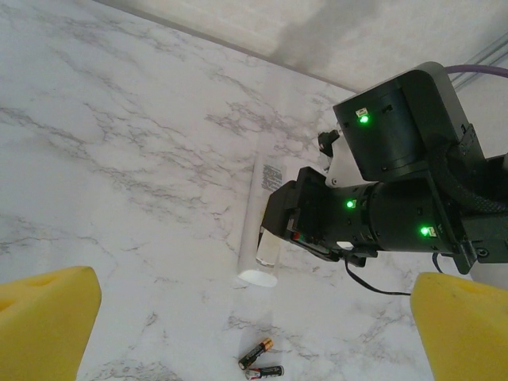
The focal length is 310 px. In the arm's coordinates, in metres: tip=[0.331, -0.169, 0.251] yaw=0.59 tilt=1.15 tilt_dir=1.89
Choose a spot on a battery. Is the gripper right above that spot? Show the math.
Battery: pixel (248, 360)
Where the gripper would land: (115, 345)
Offset right in the image ~ 0.130 m
Offset up in the image ~ -0.006 m
Image right, in the arm's axes = (cos(yaw), sin(yaw)) = (cos(0.59), sin(0.59)) = (0.831, 0.556)
Image up, in the arm's axes = (-sin(yaw), cos(yaw)) = (-0.556, 0.831)
Move = offset right * image right + offset up * image up = 0.130 * (0.831, 0.556) + (-0.006) * (-0.556, 0.831) = (0.111, 0.067) m
Target = tip + move = (0.331, -0.169) + (0.111, 0.067) = (0.442, -0.102) m
Length of the move = sqrt(0.111**2 + 0.067**2) = 0.130 m
Lined up (within 0.02 m)? 0.130 >= 0.02, so no
